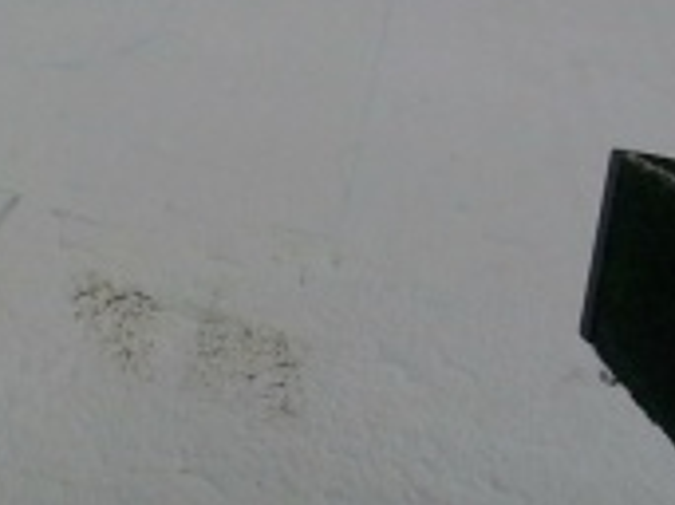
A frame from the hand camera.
<question>From the camera's point of view, which is nearer: pixel (621, 329) or pixel (325, 400)?
A) pixel (621, 329)
B) pixel (325, 400)</question>
<answer>A</answer>
<question>i need the depth for pixel (404, 254)
A) 102 millimetres
B) 52 millimetres
C) 202 millimetres
D) 26 millimetres</question>
<answer>C</answer>
<question>Order pixel (392, 163) and pixel (475, 1) by distance to the camera: which is closest?
A) pixel (475, 1)
B) pixel (392, 163)</question>
<answer>B</answer>
<question>Can you tell how far pixel (637, 21) is from the camera?
A) 316 millimetres
B) 166 millimetres</question>
<answer>A</answer>
<question>the depth at pixel (163, 321)?
A) 1552 millimetres
B) 747 millimetres
C) 359 millimetres
D) 173 millimetres</question>
<answer>D</answer>
